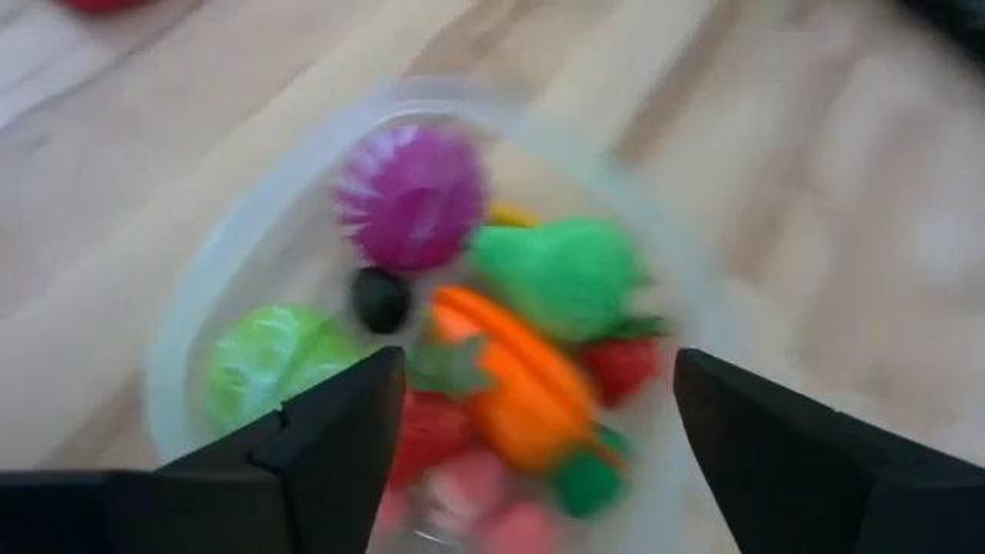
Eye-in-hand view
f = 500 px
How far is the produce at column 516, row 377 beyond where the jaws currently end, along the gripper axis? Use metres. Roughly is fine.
0.05
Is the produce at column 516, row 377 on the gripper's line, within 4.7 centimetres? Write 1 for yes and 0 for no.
1
